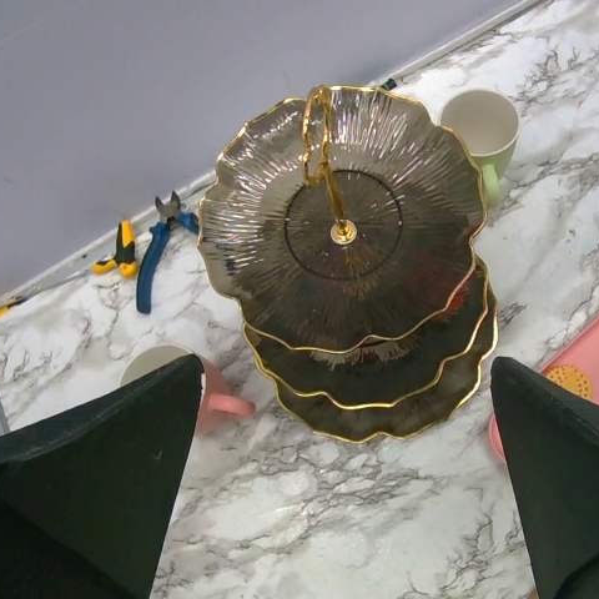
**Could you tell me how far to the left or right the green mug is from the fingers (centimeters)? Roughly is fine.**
13 cm to the right

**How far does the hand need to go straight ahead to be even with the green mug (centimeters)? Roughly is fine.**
Approx. 40 cm

